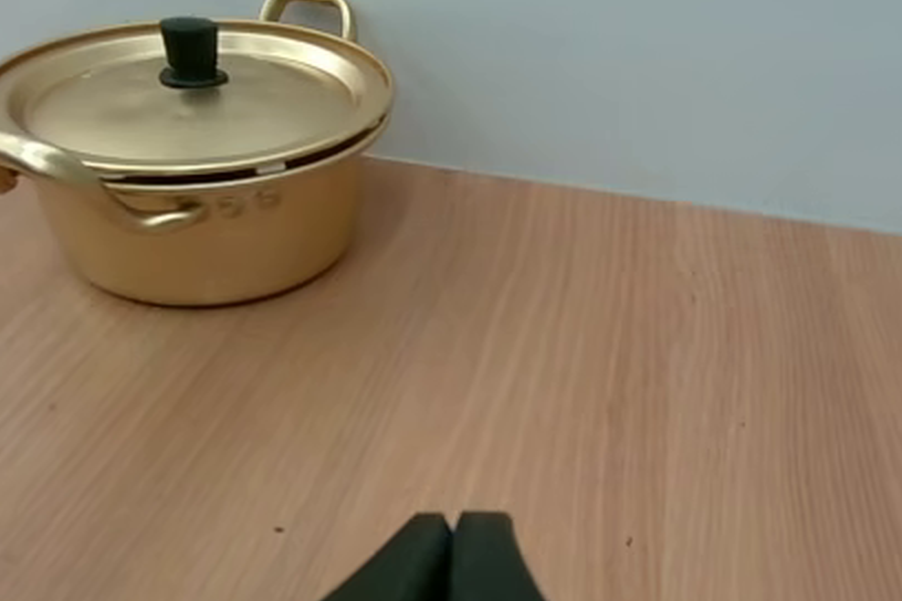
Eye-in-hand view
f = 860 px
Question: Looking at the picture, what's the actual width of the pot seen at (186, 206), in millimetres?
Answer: 139 millimetres.

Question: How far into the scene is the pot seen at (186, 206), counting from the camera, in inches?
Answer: 12.6 inches.

